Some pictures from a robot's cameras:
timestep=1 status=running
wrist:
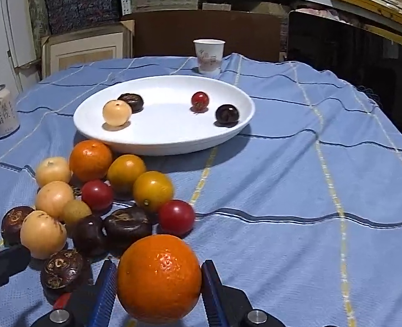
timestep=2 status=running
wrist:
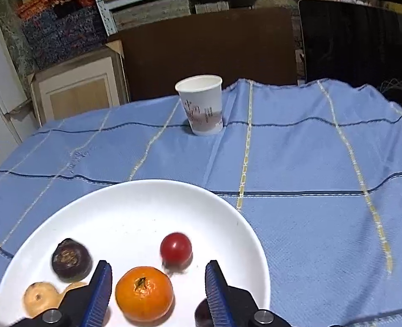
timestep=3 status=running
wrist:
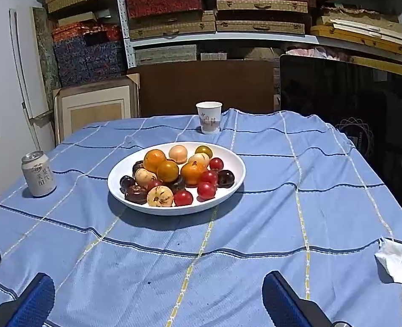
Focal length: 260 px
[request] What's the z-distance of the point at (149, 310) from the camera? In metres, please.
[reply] 0.256
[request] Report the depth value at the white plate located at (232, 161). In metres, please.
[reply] 0.523
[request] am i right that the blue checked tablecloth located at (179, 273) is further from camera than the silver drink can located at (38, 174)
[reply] No.
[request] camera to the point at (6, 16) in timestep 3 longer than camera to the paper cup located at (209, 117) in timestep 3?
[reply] Yes.
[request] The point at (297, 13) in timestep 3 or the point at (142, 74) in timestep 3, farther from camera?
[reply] point at (142, 74) in timestep 3
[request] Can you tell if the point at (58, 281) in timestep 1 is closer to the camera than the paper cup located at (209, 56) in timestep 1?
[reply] Yes.
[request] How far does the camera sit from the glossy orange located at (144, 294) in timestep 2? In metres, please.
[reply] 0.166
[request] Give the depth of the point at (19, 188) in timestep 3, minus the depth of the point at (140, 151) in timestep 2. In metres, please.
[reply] 0.107
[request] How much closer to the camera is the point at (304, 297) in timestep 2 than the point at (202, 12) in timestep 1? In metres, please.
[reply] 1.101
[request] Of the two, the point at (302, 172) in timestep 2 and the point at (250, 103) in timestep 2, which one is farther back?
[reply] point at (250, 103) in timestep 2
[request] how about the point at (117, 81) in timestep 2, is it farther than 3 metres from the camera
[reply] No.
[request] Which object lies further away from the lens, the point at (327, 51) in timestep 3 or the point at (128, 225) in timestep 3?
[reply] point at (327, 51) in timestep 3
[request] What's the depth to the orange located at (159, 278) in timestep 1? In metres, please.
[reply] 0.099
